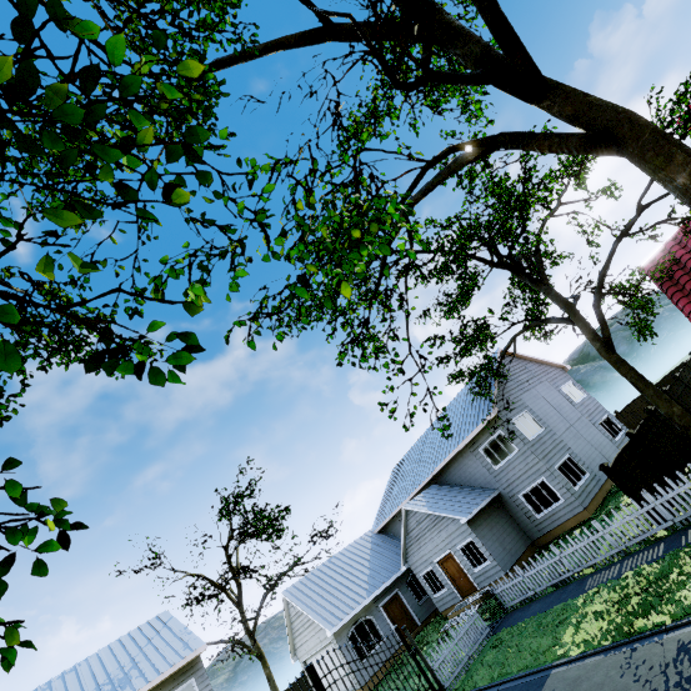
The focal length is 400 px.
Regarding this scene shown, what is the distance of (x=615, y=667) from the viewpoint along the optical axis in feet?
26.3

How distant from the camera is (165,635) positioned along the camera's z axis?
20.9 metres

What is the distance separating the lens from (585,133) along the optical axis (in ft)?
27.4

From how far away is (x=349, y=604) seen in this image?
2295cm

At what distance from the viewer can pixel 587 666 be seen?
8.81 m

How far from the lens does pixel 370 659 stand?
21544 millimetres

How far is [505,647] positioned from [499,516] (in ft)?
28.4

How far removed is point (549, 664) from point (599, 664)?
1936mm

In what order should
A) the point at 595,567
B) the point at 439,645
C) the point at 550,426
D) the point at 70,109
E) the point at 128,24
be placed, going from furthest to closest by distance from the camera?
the point at 550,426 > the point at 439,645 > the point at 595,567 > the point at 128,24 > the point at 70,109

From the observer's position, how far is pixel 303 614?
2397 centimetres

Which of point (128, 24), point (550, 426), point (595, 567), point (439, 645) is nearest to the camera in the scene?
point (128, 24)

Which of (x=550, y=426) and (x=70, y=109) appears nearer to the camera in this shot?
(x=70, y=109)

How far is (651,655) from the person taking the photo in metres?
7.52

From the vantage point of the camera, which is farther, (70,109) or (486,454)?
(486,454)

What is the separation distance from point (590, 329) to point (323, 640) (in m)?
21.7

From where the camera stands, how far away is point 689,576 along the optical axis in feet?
27.8

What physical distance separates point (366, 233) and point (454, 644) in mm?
15081

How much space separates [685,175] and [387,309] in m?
8.64

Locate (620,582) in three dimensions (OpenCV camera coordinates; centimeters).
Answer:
(766, 659, 1076)

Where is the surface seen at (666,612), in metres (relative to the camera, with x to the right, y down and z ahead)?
(6.86, 5.69, 8.20)

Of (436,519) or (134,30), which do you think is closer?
(134,30)

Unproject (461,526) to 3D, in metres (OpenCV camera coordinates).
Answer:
(5.99, 9.23, 20.18)

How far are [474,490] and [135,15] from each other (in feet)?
76.2
